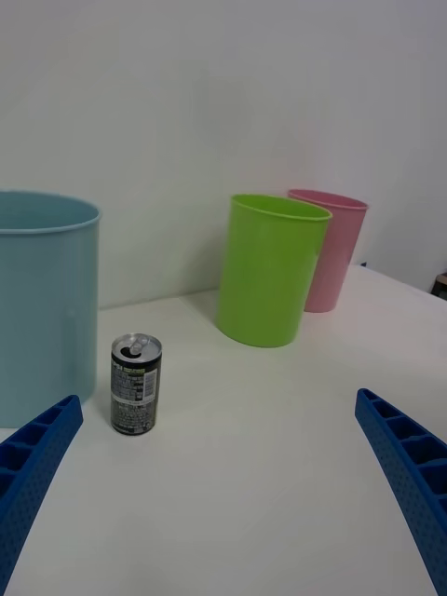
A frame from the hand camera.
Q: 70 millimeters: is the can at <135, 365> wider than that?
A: No.
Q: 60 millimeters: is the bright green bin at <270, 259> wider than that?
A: Yes.
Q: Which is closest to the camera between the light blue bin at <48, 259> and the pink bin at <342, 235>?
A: light blue bin
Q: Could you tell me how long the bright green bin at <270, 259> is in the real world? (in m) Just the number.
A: 0.261
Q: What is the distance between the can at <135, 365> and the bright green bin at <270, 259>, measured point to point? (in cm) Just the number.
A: 27.1
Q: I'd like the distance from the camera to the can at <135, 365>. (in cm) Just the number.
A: 36.3
